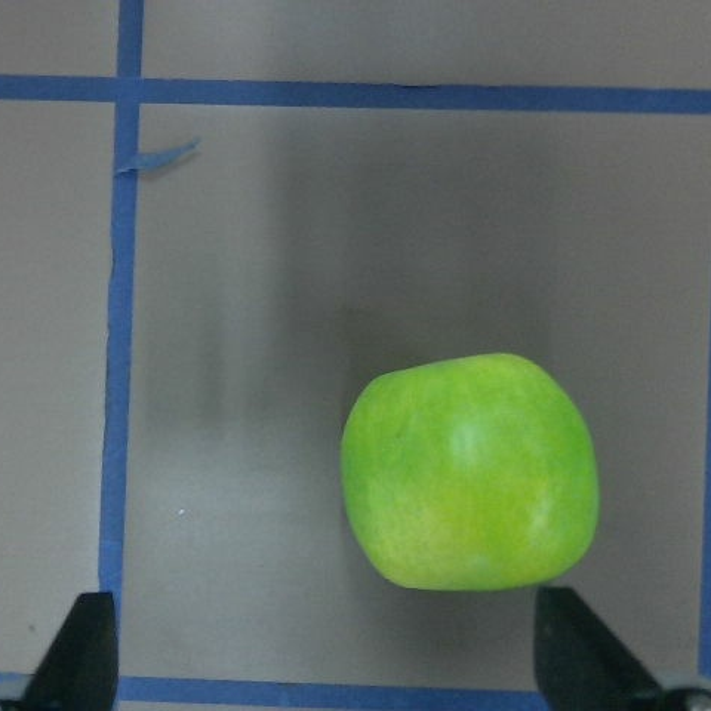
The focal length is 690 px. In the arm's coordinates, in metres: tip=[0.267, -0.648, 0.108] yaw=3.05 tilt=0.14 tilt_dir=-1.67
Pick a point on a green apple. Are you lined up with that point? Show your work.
Green apple: at (473, 470)
Where the gripper would land: (301, 508)
Error right in the image: about 0.047 m
Error up in the image: about 0.025 m
Image right, in the arm's axes = (cos(yaw), sin(yaw)) = (cos(3.05), sin(3.05)) = (-0.996, 0.091)
Image up, in the arm's axes = (-sin(yaw), cos(yaw)) = (-0.091, -0.996)
Move = error right * image right + error up * image up = 0.047 * (-0.996, 0.091) + 0.025 * (-0.091, -0.996) = (-0.049, -0.021) m
Goal = tip + move = (0.267, -0.648) + (-0.049, -0.021) = (0.218, -0.669) m
Length of the move = sqrt((-0.049)^2 + (-0.021)^2) = 0.053 m
Lined up (within 0.02 m)? 0.053 >= 0.02, so no
